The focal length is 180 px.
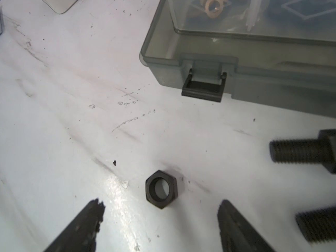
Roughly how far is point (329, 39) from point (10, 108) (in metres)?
0.351

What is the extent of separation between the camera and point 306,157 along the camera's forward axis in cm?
12.1

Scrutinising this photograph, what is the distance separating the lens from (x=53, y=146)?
0.617 feet

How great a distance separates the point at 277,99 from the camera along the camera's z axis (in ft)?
0.432

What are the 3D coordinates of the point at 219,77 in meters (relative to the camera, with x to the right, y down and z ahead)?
(0.036, -0.032, 0.122)

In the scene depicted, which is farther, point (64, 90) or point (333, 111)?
point (64, 90)

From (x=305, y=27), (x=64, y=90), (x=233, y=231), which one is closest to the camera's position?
(x=233, y=231)

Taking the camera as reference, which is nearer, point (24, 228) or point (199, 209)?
point (199, 209)

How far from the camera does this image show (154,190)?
14.6 centimetres

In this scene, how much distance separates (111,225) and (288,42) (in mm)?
213

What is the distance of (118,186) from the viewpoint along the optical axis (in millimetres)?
160

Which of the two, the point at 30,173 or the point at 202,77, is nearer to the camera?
the point at 202,77

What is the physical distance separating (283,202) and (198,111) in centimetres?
8.6

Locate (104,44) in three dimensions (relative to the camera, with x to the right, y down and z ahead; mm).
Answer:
(-82, -97, 210)

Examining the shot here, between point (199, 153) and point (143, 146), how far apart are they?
2.01 inches

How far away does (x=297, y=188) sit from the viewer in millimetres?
131

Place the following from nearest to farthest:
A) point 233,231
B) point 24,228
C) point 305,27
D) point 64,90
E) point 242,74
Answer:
point 233,231, point 242,74, point 305,27, point 24,228, point 64,90

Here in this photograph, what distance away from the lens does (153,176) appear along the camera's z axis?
142 millimetres

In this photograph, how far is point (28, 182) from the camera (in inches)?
7.23

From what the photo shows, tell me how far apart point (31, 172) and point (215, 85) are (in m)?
0.206

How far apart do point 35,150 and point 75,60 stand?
0.367 ft

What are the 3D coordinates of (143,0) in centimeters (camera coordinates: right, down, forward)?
(-3.3, -15.5, 21.5)

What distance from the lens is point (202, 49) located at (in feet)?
0.568
